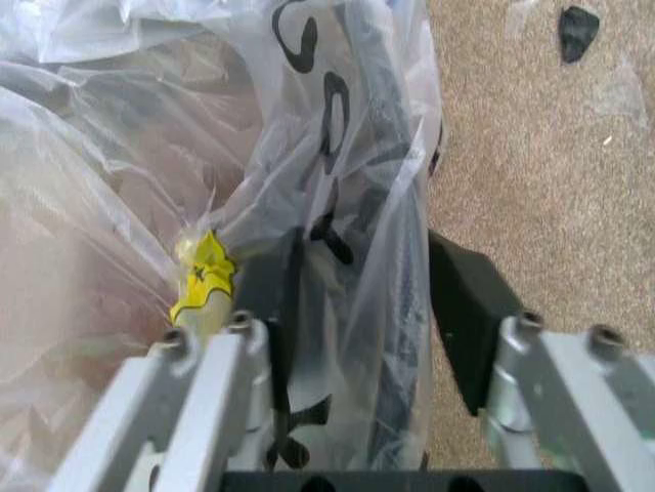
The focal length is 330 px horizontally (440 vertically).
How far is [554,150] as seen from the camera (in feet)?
1.06

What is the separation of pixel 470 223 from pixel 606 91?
0.16 metres

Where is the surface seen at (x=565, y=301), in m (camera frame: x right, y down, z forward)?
(0.226, 0.040, 0.305)

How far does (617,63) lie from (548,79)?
0.203 feet

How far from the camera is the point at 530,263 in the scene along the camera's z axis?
1.035ft

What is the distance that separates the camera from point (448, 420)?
30.8 cm

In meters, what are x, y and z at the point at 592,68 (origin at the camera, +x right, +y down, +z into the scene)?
(0.266, -0.131, 0.324)

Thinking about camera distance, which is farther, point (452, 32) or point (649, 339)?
point (452, 32)

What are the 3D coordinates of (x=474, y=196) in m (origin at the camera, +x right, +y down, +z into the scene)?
(0.152, -0.037, 0.332)

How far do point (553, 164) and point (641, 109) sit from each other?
86 mm

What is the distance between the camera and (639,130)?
31.0 centimetres

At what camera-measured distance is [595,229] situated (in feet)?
1.01

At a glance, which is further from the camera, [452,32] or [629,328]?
[452,32]

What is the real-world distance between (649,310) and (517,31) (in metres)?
0.23

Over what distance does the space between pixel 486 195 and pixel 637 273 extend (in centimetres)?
13.9

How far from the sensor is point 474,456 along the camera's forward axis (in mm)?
303

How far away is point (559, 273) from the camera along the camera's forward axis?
310 mm

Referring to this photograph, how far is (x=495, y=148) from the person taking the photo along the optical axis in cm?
33.3

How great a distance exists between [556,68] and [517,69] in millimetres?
36

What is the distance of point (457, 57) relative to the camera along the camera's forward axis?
35.0 centimetres
